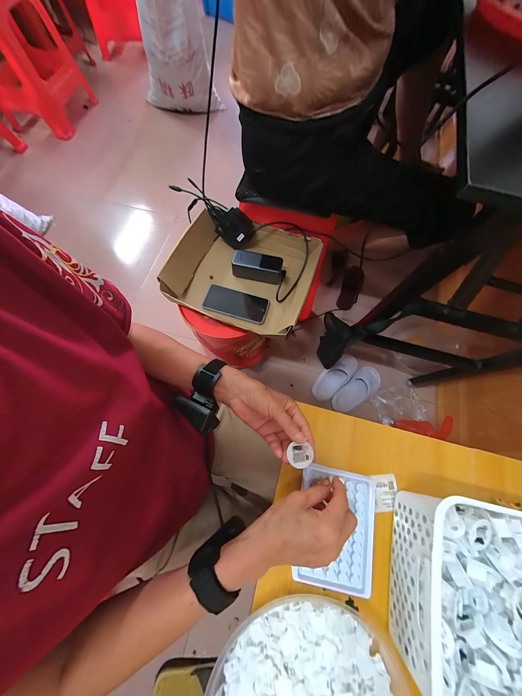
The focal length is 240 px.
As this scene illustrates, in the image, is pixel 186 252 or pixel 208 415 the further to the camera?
pixel 186 252

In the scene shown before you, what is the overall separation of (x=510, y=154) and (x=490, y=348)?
57.4cm

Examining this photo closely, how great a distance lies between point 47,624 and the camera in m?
0.160

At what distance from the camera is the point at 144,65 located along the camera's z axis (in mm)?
1138

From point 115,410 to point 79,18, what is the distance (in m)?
1.991

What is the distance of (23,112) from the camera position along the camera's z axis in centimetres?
108.1

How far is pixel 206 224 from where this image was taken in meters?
0.639

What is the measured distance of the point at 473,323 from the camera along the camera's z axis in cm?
47.0

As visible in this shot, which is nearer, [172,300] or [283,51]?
[283,51]

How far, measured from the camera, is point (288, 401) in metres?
0.335

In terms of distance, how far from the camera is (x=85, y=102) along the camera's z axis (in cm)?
119.3

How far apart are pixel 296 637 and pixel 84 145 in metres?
2.019

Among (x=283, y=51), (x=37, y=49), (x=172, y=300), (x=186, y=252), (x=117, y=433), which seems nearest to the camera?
(x=117, y=433)

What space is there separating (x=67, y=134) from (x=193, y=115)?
0.604 metres

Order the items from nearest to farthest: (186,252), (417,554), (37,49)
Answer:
(417,554) → (186,252) → (37,49)

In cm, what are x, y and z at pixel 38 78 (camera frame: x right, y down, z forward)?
(-90.6, -109.8, 96.7)

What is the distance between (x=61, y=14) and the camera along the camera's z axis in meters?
1.126

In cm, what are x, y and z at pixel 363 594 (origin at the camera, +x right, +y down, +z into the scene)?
(12.6, 30.3, 29.2)

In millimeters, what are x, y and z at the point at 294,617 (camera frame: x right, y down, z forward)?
(41, 337, 296)

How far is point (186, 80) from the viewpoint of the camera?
40.86 inches

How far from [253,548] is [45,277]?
0.308 m

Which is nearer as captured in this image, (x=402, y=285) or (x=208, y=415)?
(x=208, y=415)

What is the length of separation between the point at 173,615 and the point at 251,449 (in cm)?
23.7
